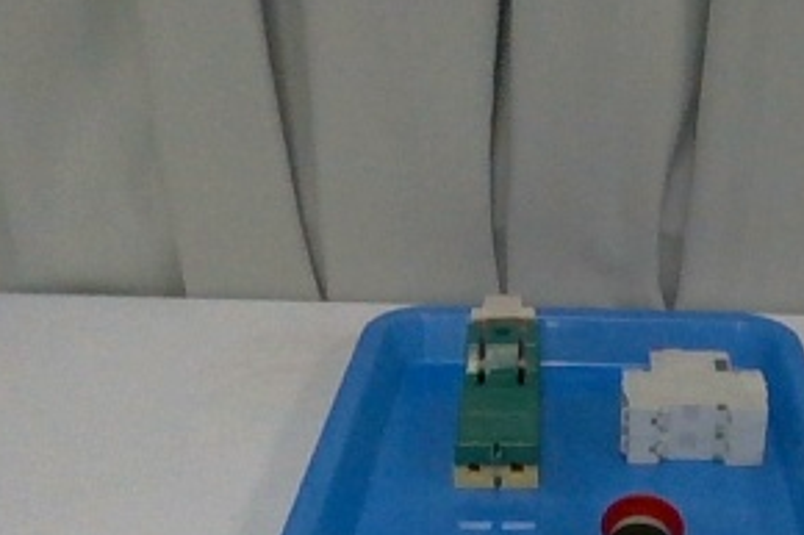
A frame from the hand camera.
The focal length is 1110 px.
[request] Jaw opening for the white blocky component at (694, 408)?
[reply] 75 mm
